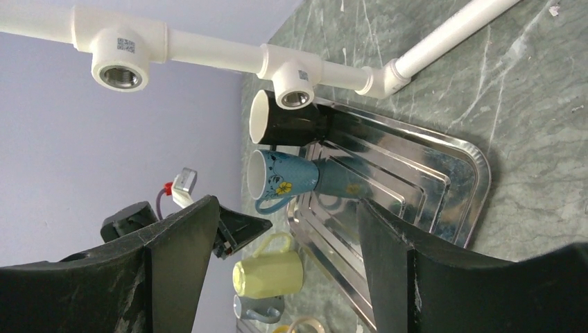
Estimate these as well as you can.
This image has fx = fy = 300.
Reading the picture as a north-up map, is the yellow mug @ 268,274 further north than the blue mug @ 282,175? Format: JSON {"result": "no"}
To centre the metal tray @ 421,170 by extending the frame, which side should I extend, right or left? Format: JSON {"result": "right"}
Which vertical rule-of-thirds line is the metal tray @ 421,170 nearer to: left or right? Format: JSON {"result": "right"}
